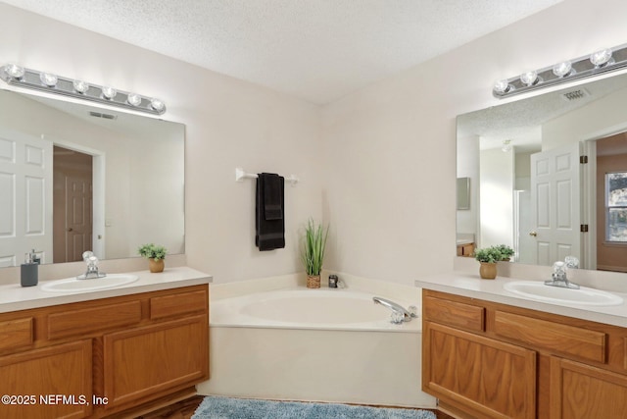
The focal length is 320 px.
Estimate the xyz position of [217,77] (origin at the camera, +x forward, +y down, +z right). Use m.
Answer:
(2.81, -1.15, -0.84)

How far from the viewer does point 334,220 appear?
340 cm

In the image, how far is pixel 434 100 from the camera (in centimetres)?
254

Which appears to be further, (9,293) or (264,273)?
(264,273)

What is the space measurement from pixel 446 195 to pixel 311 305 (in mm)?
1531

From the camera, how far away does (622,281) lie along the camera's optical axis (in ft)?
5.64

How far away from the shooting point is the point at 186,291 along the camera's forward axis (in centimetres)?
211

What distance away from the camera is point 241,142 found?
2.96m

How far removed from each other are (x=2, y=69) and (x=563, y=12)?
3.30m

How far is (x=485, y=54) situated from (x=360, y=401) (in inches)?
98.4

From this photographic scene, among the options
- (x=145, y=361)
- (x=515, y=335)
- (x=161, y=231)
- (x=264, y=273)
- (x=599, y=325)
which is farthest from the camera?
(x=264, y=273)

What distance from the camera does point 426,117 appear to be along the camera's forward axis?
8.52 ft

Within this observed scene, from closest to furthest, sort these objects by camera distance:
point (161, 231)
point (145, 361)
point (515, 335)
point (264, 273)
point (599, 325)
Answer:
point (599, 325) < point (515, 335) < point (145, 361) < point (161, 231) < point (264, 273)

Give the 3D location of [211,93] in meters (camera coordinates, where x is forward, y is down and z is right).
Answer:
(2.78, -0.99, -0.88)

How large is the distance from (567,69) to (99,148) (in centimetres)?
299

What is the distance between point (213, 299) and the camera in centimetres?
275

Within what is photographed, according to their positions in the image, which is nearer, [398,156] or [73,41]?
[73,41]

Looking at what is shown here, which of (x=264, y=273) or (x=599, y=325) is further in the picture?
(x=264, y=273)

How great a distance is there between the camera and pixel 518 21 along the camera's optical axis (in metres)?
2.07

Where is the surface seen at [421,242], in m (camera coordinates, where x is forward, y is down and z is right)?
(2.62, 0.27, 0.88)

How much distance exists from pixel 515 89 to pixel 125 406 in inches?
120

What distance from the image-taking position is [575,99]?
188 centimetres

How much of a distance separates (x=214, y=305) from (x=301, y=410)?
105 centimetres
